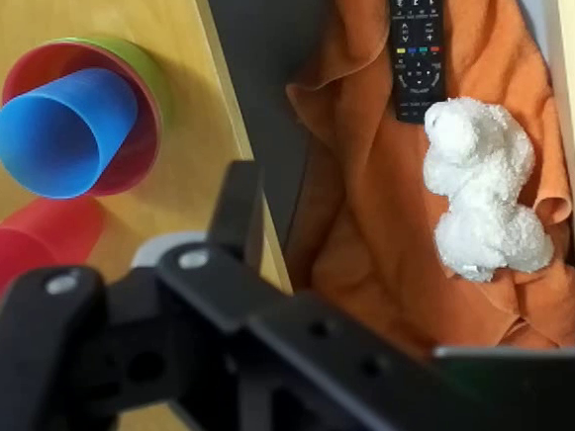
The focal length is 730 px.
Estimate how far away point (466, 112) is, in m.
0.653
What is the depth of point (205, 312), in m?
0.102
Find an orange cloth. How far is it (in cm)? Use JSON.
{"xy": [367, 211], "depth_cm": 77.6}
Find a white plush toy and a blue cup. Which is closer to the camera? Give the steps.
White plush toy: pixel (477, 164), depth ≈ 66.1 cm
Blue cup: pixel (63, 166), depth ≈ 50.8 cm
Compare the depths: 50.8 < 66.1
Answer: blue cup
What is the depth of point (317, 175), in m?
0.807
